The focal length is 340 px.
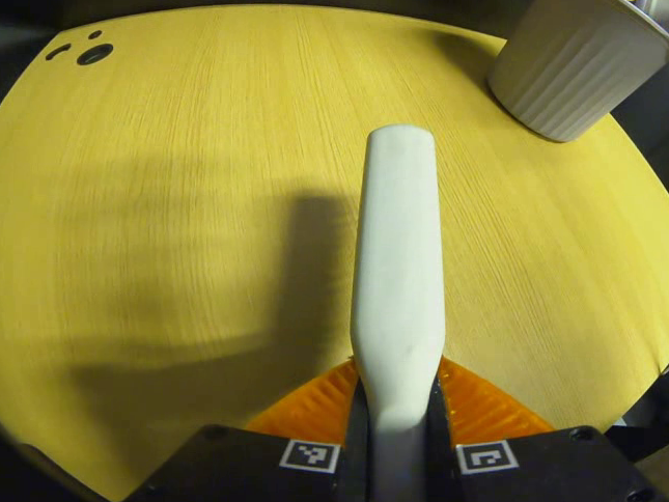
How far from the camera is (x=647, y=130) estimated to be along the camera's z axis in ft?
1.363

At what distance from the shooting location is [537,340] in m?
0.220

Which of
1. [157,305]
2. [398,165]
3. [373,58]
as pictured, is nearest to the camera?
[398,165]

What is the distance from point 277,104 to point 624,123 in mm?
694

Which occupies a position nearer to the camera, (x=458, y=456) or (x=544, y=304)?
(x=458, y=456)

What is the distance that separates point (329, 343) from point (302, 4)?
0.484 m

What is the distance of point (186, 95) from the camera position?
255 mm

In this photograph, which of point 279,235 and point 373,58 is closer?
point 279,235

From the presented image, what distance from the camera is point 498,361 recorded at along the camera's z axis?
0.209 meters

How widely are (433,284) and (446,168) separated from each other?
19.7 centimetres

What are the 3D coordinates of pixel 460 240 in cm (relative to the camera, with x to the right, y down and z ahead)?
(9.7, -0.8, 24.5)

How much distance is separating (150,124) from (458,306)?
0.982 ft

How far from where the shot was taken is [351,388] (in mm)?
116

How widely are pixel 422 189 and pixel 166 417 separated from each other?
0.686ft

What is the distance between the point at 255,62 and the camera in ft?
0.939

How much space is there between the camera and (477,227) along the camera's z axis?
0.831 feet

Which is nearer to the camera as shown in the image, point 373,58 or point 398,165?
point 398,165

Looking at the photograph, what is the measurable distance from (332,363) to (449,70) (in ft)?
1.318

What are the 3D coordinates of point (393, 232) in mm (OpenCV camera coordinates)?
(22, -7, 121)

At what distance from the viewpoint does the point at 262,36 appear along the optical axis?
1.010 ft

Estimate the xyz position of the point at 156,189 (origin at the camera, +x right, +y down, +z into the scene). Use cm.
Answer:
(-13.5, -4.6, 21.8)

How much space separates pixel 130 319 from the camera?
18.2cm

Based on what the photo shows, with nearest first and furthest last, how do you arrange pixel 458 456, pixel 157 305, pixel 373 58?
pixel 458 456 → pixel 157 305 → pixel 373 58
